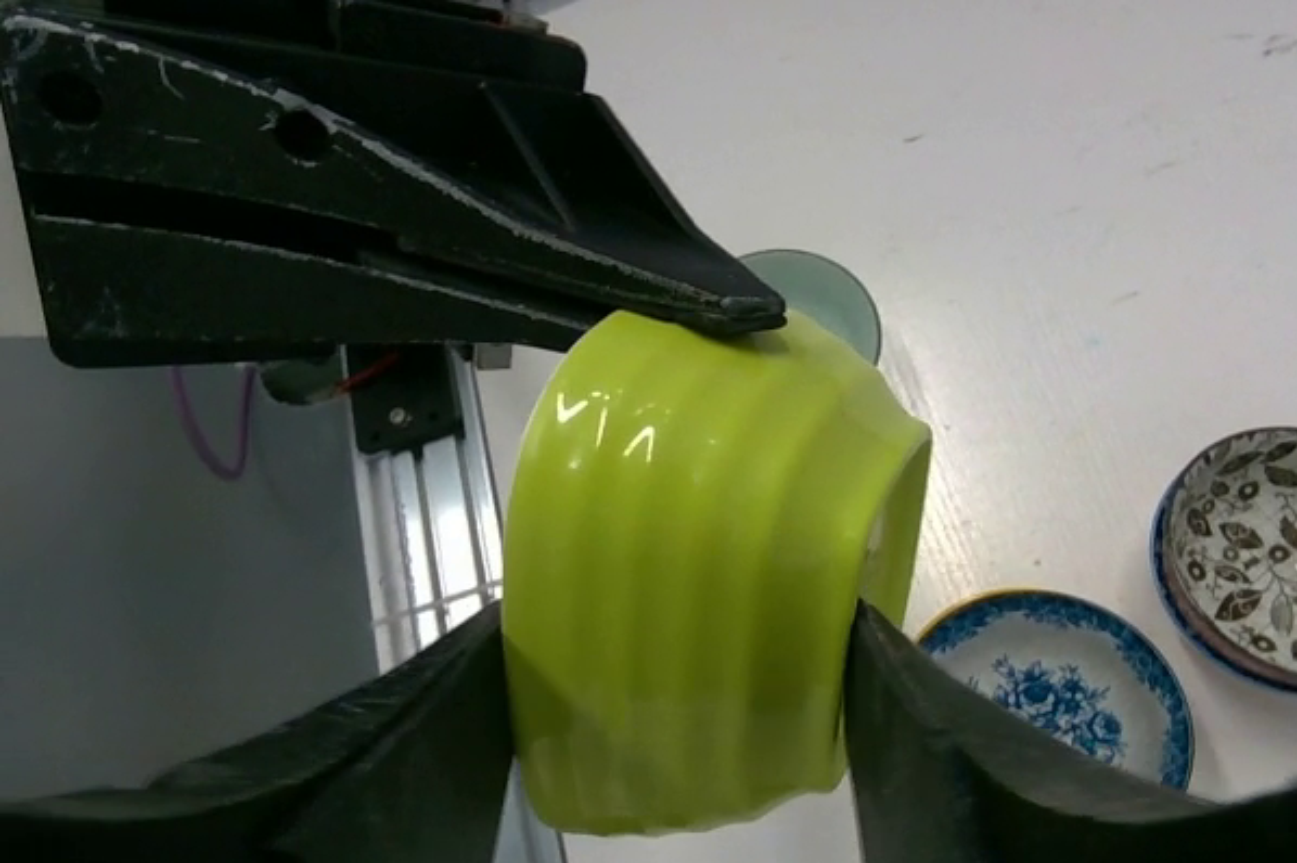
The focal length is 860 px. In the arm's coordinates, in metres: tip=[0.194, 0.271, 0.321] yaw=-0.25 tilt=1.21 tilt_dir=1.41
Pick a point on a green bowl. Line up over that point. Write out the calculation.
Green bowl: pixel (695, 499)
Spot straight below the gripper: (680, 622)
Offset right in the picture ≈ 0.011 m
Offset up in the picture ≈ 0.010 m
Picture right, in the arm's axes = (cos(yaw), sin(yaw)) = (cos(-0.25), sin(-0.25)) = (0.969, -0.247)
Picture up, in the arm's axes = (-sin(yaw), cos(yaw)) = (0.247, 0.969)
Move = offset right × picture right + offset up × picture up = 0.011 × (0.969, -0.247) + 0.010 × (0.247, 0.969) = (0.013, 0.007) m
Target = tip + move = (0.194, 0.271) + (0.013, 0.007) = (0.207, 0.278) m
Length of the move = √(0.013² + 0.007²) = 0.015 m
Already lined up (within 0.02 m)? 0.015 < 0.02, so yes
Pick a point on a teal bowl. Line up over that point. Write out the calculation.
Teal bowl: pixel (836, 293)
Spot straight below the gripper: (680, 622)
Offset right in the picture ≈ 0.015 m
Offset up in the picture ≈ 0.228 m
Picture right, in the arm's axes = (cos(yaw), sin(yaw)) = (cos(-0.25), sin(-0.25)) = (0.969, -0.247)
Picture up, in the arm's axes = (-sin(yaw), cos(yaw)) = (0.247, 0.969)
Move = offset right × picture right + offset up × picture up = 0.015 × (0.969, -0.247) + 0.228 × (0.247, 0.969) = (0.071, 0.217) m
Target = tip + move = (0.194, 0.271) + (0.071, 0.217) = (0.265, 0.488) m
Length of the move = √(0.071² + 0.217²) = 0.228 m
Already lined up (within 0.02 m)? 0.228 ≥ 0.02, so no
